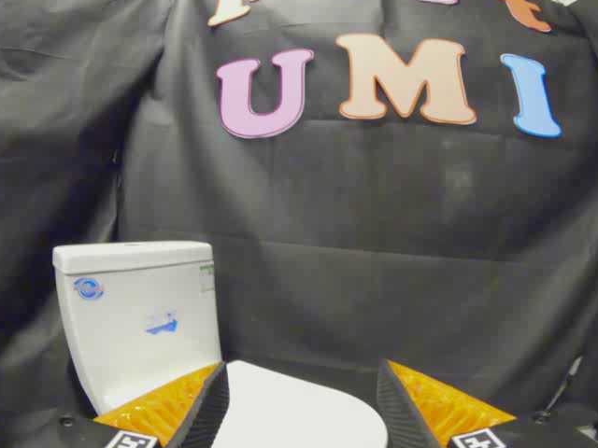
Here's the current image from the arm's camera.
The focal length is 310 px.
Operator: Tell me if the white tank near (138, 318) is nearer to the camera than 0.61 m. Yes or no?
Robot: Yes.
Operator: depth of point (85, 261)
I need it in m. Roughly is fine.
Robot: 0.42
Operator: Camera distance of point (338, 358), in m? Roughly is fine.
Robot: 0.74
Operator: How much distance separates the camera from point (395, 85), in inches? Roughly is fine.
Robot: 27
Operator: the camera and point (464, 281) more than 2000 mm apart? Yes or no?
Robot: No.
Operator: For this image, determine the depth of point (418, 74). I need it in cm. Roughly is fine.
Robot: 66
